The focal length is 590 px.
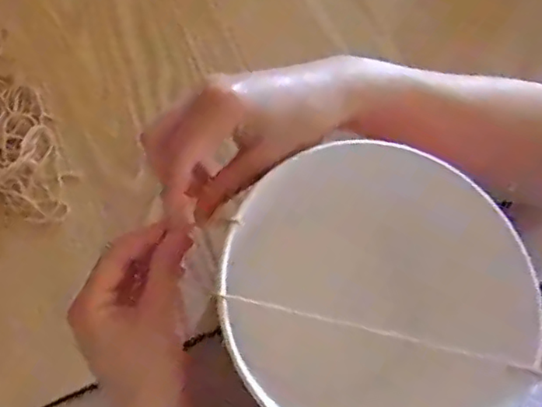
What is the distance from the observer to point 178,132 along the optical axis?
13.04 inches

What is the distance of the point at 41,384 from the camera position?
16.50 inches

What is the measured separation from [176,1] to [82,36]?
0.283ft

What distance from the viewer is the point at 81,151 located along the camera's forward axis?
0.446 m

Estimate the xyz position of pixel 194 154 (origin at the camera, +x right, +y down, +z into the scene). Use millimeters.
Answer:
(-44, -28, 336)

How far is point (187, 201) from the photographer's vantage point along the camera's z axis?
13.62 inches

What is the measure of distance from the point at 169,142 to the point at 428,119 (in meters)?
0.163

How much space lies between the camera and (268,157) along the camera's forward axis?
0.341 metres

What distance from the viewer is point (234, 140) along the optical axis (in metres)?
0.332

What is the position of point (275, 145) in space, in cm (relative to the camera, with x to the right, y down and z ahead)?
(0.2, -3.3, 34.0)

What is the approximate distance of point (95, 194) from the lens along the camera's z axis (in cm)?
44.2

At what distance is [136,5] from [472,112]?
0.892ft

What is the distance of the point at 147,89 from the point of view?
1.525 feet

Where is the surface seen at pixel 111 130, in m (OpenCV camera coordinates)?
(-0.127, -0.058, 0.455)

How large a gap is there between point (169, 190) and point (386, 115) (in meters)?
0.140

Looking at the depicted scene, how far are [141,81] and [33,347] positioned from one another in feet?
0.722

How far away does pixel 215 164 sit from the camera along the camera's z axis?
1.109 feet

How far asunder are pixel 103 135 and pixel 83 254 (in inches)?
3.74
